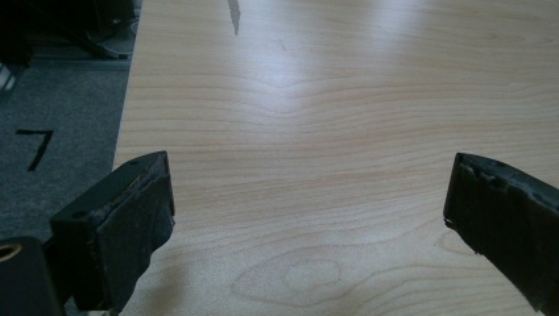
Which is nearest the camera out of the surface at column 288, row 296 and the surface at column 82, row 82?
The surface at column 288, row 296
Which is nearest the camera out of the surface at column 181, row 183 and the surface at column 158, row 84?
The surface at column 181, row 183
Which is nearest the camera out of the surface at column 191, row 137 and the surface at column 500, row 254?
The surface at column 500, row 254
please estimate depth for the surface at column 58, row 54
122.8 cm
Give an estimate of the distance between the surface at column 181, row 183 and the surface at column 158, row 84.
7.3 cm
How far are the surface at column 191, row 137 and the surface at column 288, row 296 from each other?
8.9 cm
